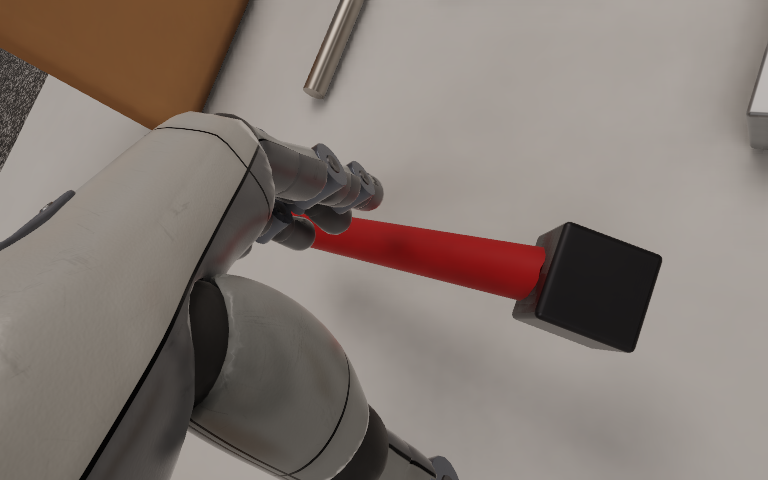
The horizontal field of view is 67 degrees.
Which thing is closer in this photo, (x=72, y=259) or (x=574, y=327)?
(x=72, y=259)

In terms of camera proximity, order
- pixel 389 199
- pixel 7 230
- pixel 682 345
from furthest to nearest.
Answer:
1. pixel 7 230
2. pixel 389 199
3. pixel 682 345

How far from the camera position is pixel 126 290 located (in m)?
0.083

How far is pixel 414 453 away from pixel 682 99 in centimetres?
21.9

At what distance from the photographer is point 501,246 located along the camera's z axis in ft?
0.662

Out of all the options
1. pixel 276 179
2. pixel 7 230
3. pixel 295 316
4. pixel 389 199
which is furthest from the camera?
pixel 7 230

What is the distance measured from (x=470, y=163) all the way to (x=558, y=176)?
2.06 inches

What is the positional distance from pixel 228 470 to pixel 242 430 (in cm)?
27.9

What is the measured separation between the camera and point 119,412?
74mm

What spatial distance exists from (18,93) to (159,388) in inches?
136.36

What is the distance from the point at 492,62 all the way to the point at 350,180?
0.184 meters

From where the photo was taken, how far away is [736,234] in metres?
0.238

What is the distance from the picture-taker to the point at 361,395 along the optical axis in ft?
0.389

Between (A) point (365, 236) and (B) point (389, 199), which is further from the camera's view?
(B) point (389, 199)

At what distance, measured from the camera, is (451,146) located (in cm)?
33.5

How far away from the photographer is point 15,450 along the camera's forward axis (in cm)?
6.4

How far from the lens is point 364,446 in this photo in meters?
0.119

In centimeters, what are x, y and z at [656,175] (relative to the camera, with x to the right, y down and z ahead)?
(12.5, -2.9, 26.4)

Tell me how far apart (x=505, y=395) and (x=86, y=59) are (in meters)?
0.362

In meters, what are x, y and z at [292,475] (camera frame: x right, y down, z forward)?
(-0.018, 0.046, 0.112)

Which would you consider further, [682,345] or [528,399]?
[528,399]

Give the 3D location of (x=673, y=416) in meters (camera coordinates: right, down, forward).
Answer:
(0.115, 0.070, 0.229)

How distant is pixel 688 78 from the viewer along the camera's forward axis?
0.888ft
